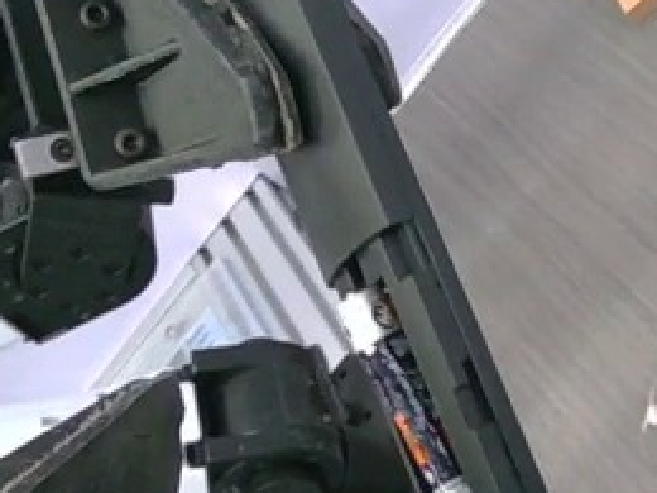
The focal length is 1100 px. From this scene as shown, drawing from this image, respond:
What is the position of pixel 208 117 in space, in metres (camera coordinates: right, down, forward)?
(-0.023, -0.025, 0.219)

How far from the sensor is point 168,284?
0.886 m

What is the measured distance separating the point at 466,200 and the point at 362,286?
0.488 m

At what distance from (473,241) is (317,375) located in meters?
0.156

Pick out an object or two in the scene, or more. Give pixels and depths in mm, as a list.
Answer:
- seated battery (405,408): 196 mm

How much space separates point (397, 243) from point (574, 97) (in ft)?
1.595

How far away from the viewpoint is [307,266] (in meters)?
0.770

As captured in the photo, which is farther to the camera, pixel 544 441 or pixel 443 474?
pixel 544 441

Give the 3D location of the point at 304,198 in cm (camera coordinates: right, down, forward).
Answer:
(-0.4, -0.9, 20.9)

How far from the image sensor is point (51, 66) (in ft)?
0.895

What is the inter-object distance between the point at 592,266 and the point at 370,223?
42.2 centimetres

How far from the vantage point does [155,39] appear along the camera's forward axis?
237mm

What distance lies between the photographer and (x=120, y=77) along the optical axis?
0.816 feet

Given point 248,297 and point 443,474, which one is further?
point 248,297

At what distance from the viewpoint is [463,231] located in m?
0.672

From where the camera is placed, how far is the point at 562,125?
2.127ft

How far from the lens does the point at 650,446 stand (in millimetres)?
518
